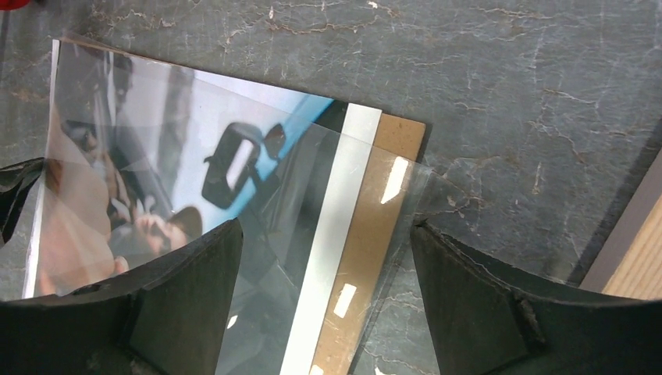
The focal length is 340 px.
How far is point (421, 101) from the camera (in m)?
0.150
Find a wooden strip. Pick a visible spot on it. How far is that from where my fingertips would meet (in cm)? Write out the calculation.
Where the fingertips would meet: pixel (325, 226), depth ≈ 15.0 cm
Wooden strip: pixel (398, 138), depth ≈ 15.3 cm
Ahead = object depth - fingertip depth = 15.3 - 15.0 = 0.3 cm
Right of the fingertips ≈ 3.3 cm
Down from the fingertips ≈ -3.9 cm
Total distance = √(ahead² + right² + down²) = √(0.3² + 3.3² + (-3.9)²) = 5.1 cm
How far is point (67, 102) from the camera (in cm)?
28.0
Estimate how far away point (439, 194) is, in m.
0.148
